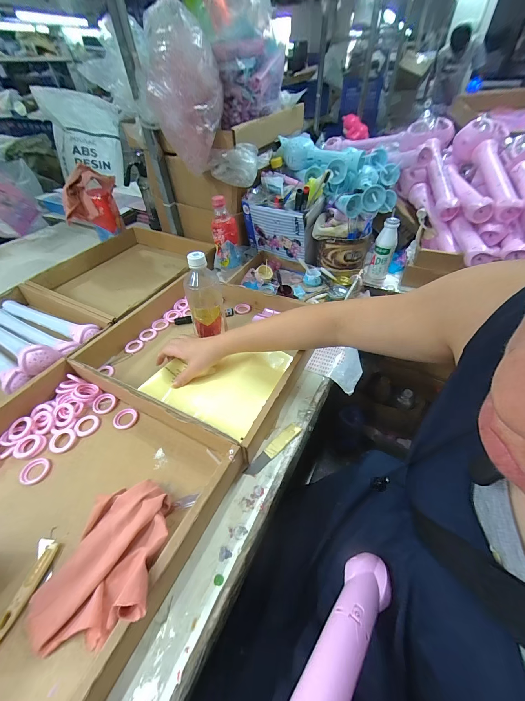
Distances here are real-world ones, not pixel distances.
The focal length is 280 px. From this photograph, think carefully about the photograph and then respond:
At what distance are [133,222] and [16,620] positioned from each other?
1.11 m

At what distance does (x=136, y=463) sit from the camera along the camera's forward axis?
406 millimetres

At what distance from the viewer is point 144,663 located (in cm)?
26.8

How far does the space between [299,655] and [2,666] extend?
1.034ft

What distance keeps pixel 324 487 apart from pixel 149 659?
1.035 feet

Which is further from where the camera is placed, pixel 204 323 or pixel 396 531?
pixel 204 323

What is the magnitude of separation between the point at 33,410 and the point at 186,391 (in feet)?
0.81

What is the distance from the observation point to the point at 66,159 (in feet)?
4.79

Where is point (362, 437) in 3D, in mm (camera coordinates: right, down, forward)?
(424, 367, 1171)

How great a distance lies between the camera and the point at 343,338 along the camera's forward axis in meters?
0.41

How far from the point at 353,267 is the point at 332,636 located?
681 mm

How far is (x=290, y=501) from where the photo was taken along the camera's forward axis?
1.687 ft

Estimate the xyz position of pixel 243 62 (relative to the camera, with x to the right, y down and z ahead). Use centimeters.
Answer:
(-3.9, -59.4, 56.9)

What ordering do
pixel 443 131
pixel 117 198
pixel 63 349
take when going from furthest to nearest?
pixel 117 198, pixel 443 131, pixel 63 349

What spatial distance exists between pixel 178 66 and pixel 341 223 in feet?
1.42

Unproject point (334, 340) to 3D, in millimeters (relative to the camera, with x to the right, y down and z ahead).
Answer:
(111, -16, 429)

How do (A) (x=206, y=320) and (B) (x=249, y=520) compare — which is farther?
(A) (x=206, y=320)

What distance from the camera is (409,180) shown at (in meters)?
0.75

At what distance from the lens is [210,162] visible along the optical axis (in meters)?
0.64

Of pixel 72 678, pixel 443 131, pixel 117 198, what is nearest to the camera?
pixel 72 678

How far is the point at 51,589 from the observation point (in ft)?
0.99

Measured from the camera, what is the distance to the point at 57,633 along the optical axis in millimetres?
273

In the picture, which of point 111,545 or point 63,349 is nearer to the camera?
point 111,545
